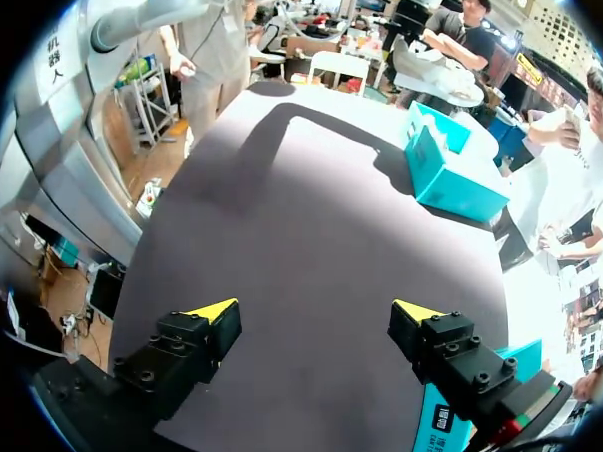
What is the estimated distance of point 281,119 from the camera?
63.1 cm

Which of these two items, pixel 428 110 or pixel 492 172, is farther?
pixel 428 110

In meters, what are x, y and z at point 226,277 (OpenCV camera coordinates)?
(-0.138, 0.093, 0.360)

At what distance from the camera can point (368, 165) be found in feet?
1.81

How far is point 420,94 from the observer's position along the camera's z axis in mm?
1041

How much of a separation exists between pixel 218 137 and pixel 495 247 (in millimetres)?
938

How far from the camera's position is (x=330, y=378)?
0.28 m

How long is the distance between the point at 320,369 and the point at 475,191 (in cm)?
55.3

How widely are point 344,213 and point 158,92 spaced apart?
2.29 metres

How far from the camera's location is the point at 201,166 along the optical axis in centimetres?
49.3

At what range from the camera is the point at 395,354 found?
30.9 centimetres

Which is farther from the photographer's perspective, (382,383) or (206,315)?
(382,383)

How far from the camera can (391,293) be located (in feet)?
1.22

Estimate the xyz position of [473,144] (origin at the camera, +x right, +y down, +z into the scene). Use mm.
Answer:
(664, -324, 571)

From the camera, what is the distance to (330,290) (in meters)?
0.37

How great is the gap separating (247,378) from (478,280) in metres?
0.58
